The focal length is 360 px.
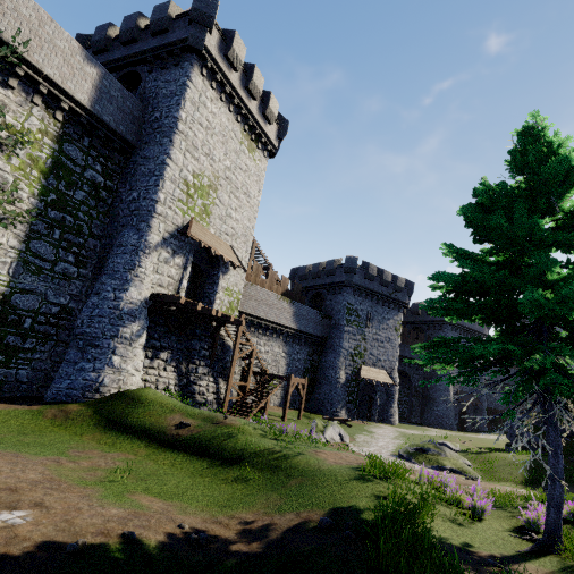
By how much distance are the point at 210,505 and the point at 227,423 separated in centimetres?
556

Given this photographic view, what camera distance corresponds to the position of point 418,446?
20727 millimetres

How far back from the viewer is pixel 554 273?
7.48 m

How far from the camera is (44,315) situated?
667 inches

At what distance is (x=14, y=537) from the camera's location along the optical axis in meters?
5.69

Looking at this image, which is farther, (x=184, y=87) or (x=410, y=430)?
(x=410, y=430)

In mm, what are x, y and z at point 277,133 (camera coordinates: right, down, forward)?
(-781, -12308, 29355)

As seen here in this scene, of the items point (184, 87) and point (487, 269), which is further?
point (184, 87)

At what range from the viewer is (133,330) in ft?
56.5

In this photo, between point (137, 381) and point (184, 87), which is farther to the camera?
point (184, 87)

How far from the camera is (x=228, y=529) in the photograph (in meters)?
7.61

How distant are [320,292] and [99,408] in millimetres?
30714

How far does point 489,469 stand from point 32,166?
27.0 m

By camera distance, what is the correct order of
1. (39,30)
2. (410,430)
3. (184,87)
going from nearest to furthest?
1. (39,30)
2. (184,87)
3. (410,430)

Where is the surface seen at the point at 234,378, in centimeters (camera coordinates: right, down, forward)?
(-434, 751, 2969)

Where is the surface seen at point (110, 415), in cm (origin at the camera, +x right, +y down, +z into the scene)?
(-721, 527, 1476)

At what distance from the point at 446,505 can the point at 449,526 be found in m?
1.66

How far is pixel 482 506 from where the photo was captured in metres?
9.71

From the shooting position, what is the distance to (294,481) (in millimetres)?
10300

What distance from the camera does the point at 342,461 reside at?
12.4 meters

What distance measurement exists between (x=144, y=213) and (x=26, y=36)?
27.1 ft

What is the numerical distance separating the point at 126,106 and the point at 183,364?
14.7m

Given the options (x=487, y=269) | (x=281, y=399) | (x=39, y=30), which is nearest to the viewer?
(x=487, y=269)
